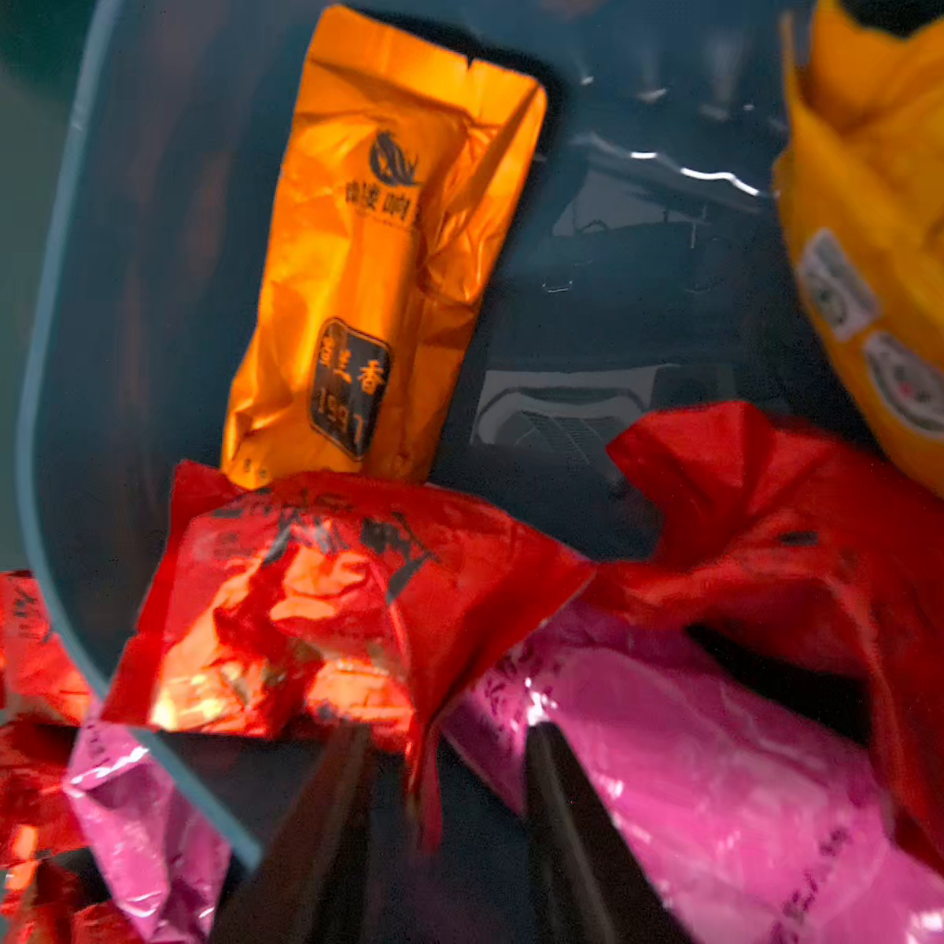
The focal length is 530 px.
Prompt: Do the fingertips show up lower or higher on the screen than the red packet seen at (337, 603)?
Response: lower

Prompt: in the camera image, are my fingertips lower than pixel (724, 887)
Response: no

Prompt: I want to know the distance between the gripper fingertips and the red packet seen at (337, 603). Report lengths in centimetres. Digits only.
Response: 3.2

